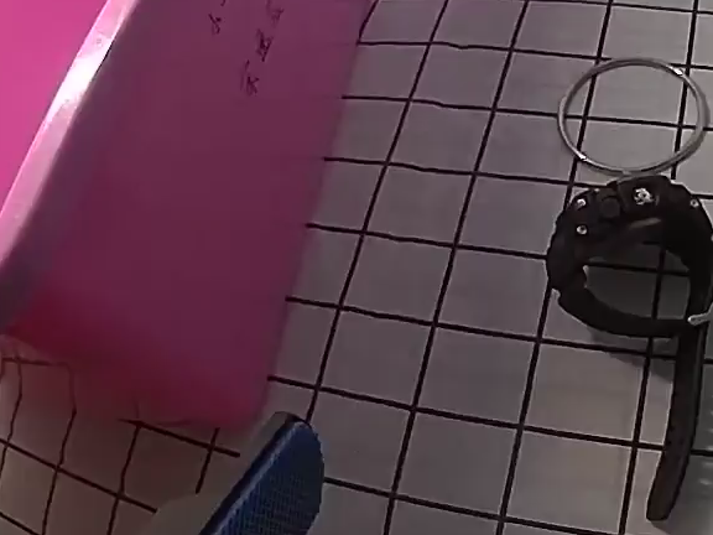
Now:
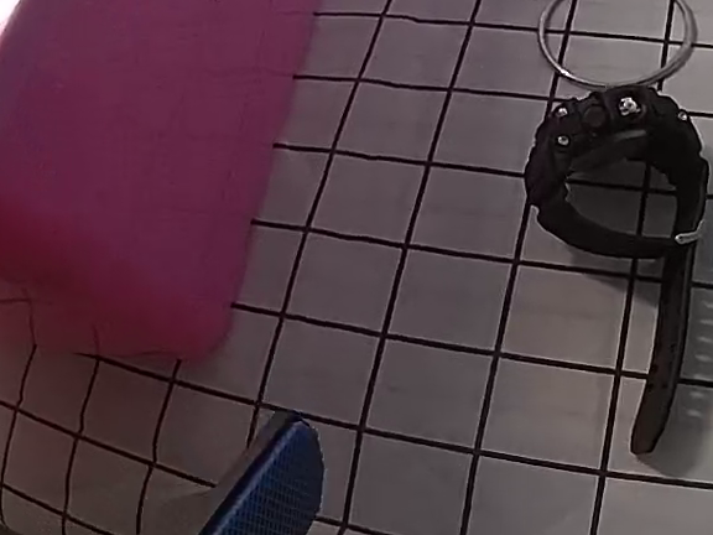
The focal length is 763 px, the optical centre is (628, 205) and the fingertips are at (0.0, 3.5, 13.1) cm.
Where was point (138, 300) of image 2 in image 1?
[181, 376]
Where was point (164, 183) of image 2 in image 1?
[205, 268]
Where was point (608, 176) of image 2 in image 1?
[625, 259]
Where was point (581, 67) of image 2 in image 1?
[598, 152]
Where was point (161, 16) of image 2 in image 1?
[203, 104]
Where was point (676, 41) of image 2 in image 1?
[689, 125]
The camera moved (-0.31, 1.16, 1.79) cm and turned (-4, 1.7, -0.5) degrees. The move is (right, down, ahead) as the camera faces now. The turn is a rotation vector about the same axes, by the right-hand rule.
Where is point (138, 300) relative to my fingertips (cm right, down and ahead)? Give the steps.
Same point in image 1: (181, 376)
Lens distortion: too large to triangulate
Depth by eye ~ 22.0 cm
Right of the camera ~ -16.7 cm
Down from the camera ~ 3.2 cm
Offset = (right, down, depth) - fingertips = (-16.7, 3.2, 22.0) - (0.0, 3.5, 13.1) = (-16.7, -0.3, 8.9) cm
Is that point where the fingertips would close? no
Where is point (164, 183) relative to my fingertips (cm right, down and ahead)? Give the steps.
Same point in image 1: (205, 268)
Lens distortion: too large to triangulate
Depth by eye ~ 22.6 cm
Right of the camera ~ -15.9 cm
Down from the camera ~ -0.7 cm
Offset = (right, down, depth) - fingertips = (-15.9, -0.7, 22.6) - (0.0, 3.5, 13.1) = (-15.9, -4.2, 9.5) cm
Is that point where the fingertips would close? no
